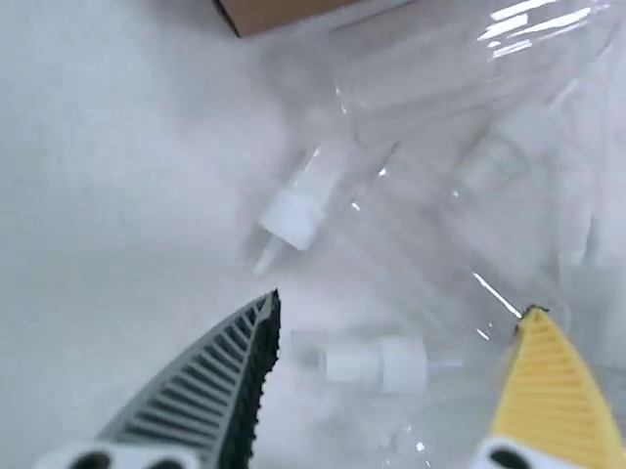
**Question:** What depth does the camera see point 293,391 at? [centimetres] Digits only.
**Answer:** 18.8

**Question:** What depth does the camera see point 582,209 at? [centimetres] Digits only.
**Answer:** 17.5

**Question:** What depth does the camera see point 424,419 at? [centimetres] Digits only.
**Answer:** 18.8

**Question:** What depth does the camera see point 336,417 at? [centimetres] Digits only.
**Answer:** 18.9

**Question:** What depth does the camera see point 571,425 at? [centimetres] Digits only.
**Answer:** 8.2

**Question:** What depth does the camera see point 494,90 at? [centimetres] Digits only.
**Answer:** 17.0

